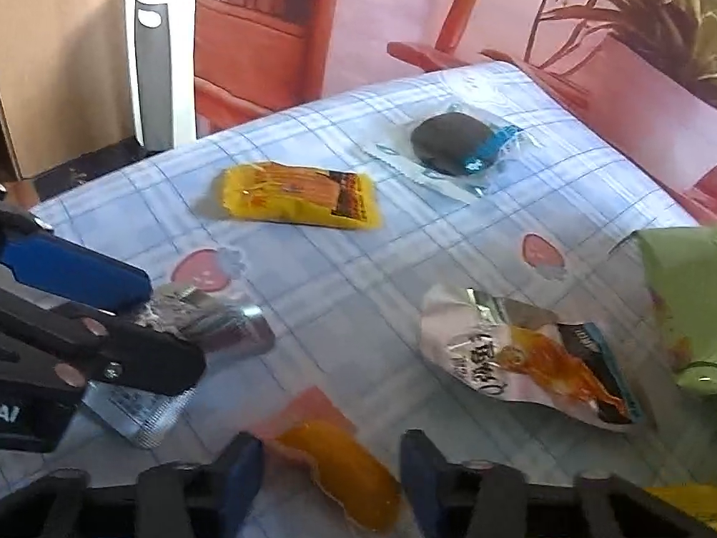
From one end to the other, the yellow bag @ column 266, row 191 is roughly 70 mm.
